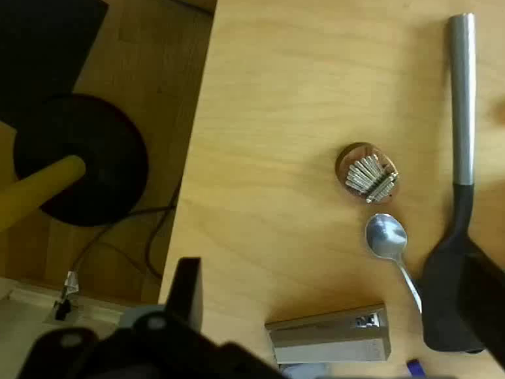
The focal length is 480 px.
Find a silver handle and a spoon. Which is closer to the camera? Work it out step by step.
Silver handle: at (462, 22), depth ≈ 44.0 cm
Spoon: at (387, 238), depth ≈ 50.5 cm
Compare the depths: 44.0 < 50.5
Closer: silver handle
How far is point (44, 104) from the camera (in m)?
1.23
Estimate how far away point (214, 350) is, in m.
0.10
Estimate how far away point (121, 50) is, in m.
1.20
